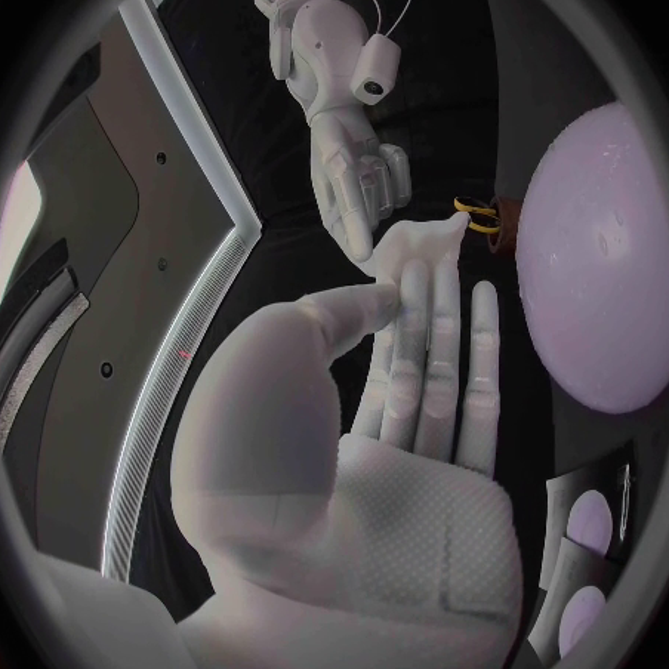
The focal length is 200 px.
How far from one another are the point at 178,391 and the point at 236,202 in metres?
1.101

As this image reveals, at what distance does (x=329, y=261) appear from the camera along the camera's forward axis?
0.985 meters

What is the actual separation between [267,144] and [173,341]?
3.730 ft

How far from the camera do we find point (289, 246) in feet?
3.909

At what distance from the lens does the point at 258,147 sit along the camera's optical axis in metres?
1.038

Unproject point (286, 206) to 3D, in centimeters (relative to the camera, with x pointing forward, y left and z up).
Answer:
(128.8, 33.9, 72.3)

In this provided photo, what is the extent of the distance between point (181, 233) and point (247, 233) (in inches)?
18.83

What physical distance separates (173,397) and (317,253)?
1140mm

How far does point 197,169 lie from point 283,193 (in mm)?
624

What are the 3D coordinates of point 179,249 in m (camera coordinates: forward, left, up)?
(1.002, 0.970, 0.435)

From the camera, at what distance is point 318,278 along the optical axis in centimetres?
95.8

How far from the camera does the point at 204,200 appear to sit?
3.524ft

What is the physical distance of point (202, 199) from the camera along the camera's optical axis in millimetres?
1057

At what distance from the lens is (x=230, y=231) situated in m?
1.248

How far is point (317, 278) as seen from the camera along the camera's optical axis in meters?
0.963

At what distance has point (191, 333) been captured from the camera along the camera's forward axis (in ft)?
3.584

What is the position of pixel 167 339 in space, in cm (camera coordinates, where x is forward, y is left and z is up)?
(98.1, 102.0, -1.6)

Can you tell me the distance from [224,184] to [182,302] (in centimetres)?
71.0
